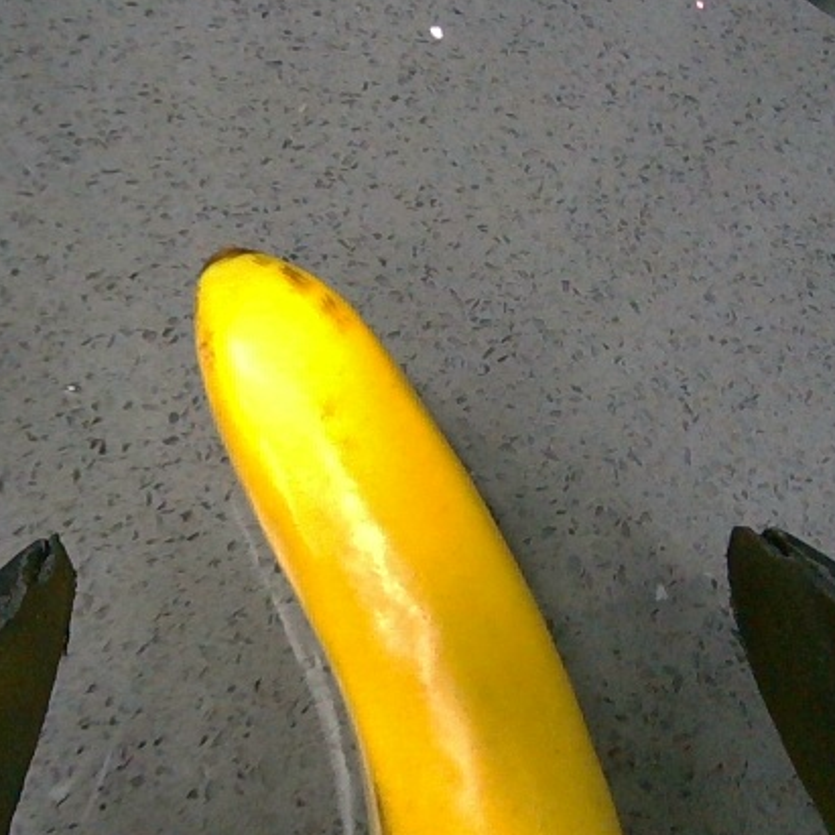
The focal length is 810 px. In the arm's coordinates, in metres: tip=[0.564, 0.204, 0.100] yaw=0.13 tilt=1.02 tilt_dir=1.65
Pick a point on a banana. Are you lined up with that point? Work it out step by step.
Banana: at (401, 573)
Where the gripper would land if lowered straight down: (343, 606)
Error right in the image ~ 0.008 m
Error up in the image ~ 0.004 m
Image right, in the arm's axes = (cos(yaw), sin(yaw)) = (cos(0.13), sin(0.13)) = (0.992, 0.130)
Image up, in the arm's axes = (-sin(yaw), cos(yaw)) = (-0.130, 0.992)
Move = error right * image right + error up * image up = 0.008 * (0.992, 0.130) + 0.004 * (-0.130, 0.992) = (0.007, 0.005) m
New position = tip + move = (0.564, 0.204) + (0.007, 0.005) = (0.571, 0.209) m
Distance to move = sqrt(0.007**2 + 0.005**2) = 0.009 m
Lined up (within 0.02 m)? 0.009 < 0.02, so yes
